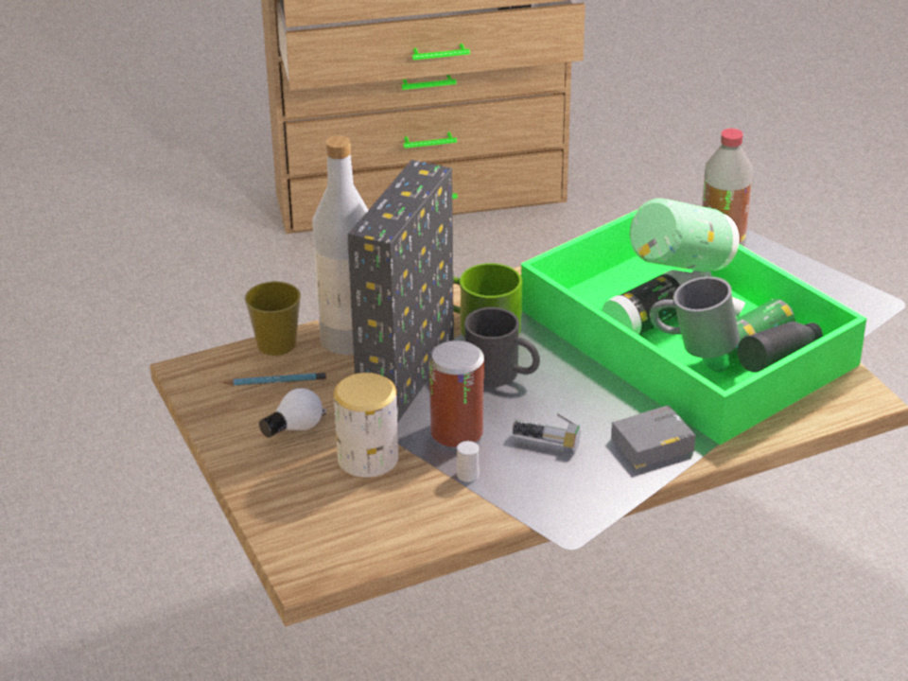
depth from camera for the bottle at x=776, y=344
Roughly is fine. Write numbers in words. two hundred twenty-seven centimetres
Along the viewing direction, how far away is point x=161, y=524? Roughly is fine. Write numbers in words. three hundred eight centimetres
Depth of the pencil at x=276, y=379 from the viewer? Roughly is fine. Write numbers in words. two hundred thirty-four centimetres
Distance of the bulb at x=293, y=413 from the lens? Roughly is fine. Write numbers in words. two hundred twenty-three centimetres
farther from camera: point x=377, y=302 than point x=730, y=131? Yes or no? no
Which has the larger depth value, point x=846, y=452 or point x=465, y=260? point x=465, y=260
Checking: how far is point x=356, y=339 from my camera right now? Roughly is fine. Write numbers in words. two hundred twenty-two centimetres
Length of the straight line joining the pencil at x=276, y=379 and the bulb at x=293, y=413? Roughly is fine. Write numbers in words. twelve centimetres
